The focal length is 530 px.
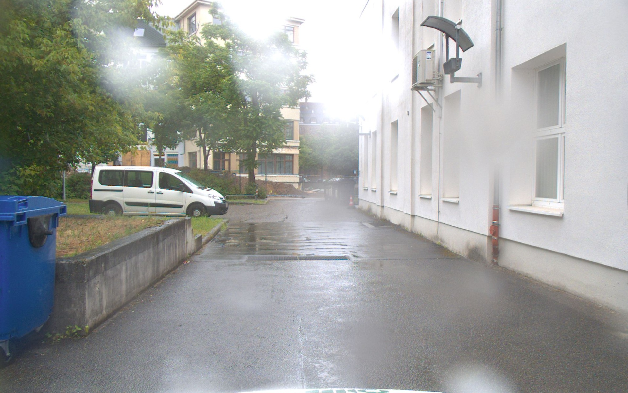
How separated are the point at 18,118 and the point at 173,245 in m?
3.81

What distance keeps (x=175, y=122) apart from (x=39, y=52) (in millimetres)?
28538

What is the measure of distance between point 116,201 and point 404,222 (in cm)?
1030

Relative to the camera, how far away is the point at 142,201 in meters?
18.8

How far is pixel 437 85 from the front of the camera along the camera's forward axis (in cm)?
1267

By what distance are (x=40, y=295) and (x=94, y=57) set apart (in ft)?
23.7

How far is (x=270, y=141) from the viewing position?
1350 inches

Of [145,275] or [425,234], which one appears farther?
[425,234]

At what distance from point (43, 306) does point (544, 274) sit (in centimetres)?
676

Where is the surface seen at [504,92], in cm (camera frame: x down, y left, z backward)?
(-168, -325, -926)

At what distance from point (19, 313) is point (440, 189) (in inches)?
392

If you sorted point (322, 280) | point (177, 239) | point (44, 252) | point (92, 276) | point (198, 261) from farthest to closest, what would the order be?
point (198, 261)
point (177, 239)
point (322, 280)
point (92, 276)
point (44, 252)

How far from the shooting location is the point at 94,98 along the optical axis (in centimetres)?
960

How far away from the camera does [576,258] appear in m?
7.17

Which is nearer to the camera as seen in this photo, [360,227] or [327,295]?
[327,295]

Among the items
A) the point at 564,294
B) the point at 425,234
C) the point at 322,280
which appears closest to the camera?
the point at 564,294

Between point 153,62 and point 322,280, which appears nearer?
point 322,280

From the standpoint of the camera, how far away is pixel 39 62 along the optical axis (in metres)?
7.48

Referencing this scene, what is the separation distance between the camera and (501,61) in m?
9.36

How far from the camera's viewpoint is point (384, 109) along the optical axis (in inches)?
762

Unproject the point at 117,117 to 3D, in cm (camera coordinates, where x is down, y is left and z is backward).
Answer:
(-168, 468, -1230)

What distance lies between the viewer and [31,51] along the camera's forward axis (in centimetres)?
766

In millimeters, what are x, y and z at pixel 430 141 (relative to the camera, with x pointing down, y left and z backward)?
(-1338, -3022, -14360)
